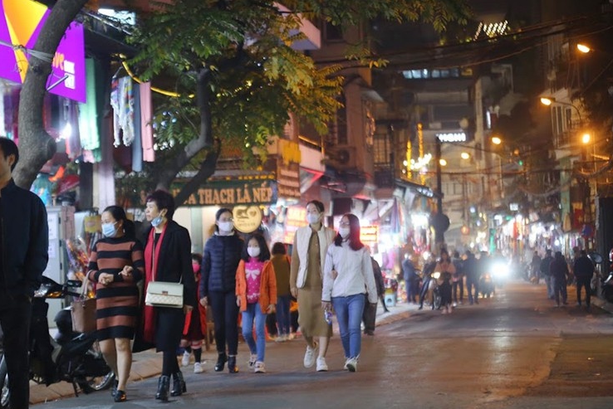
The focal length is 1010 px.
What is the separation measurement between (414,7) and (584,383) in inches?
242

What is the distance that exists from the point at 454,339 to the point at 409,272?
22.0m

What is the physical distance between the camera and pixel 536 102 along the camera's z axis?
69738 mm

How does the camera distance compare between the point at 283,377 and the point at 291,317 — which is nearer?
the point at 283,377

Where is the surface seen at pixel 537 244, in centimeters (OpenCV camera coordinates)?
(1700, 293, 7447)

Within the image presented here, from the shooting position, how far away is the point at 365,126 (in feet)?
145

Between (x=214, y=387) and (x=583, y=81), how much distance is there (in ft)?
122

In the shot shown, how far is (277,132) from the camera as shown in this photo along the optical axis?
1905cm

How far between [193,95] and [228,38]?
3186 mm

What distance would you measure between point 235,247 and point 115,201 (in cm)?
515

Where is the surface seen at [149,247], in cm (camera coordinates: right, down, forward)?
(-164, 45, 1060)

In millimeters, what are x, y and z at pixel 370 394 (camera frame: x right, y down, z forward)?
(644, 1903, 10123)

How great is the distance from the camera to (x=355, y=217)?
43.1 ft

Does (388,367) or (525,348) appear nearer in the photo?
(388,367)

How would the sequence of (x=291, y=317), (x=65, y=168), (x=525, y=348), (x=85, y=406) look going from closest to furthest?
(x=85, y=406) < (x=525, y=348) < (x=65, y=168) < (x=291, y=317)

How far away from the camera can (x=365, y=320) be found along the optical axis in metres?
21.1

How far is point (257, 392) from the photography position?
423 inches

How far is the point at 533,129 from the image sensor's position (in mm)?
70044

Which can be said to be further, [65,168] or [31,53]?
[65,168]

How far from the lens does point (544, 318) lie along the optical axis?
25.9 metres

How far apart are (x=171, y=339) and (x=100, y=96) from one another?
7.72 metres

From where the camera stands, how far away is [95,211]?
17.2m

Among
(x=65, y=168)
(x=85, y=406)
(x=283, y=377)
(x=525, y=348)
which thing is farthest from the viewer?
(x=65, y=168)
